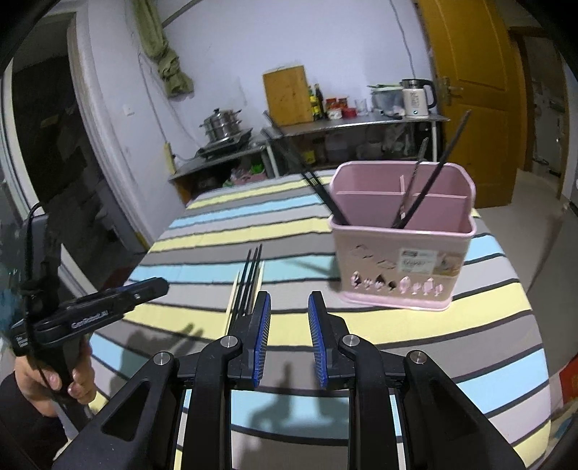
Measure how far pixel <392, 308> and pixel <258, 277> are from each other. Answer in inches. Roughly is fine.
I'd say 8 in.

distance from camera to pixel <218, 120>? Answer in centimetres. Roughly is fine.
It's about 125 cm away.

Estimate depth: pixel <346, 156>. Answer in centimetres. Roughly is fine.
Somewhere near 147 cm.

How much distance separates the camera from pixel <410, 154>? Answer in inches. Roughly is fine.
53 in from the camera.

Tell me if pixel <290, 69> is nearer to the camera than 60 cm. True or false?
false

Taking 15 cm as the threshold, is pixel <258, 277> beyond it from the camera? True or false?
true

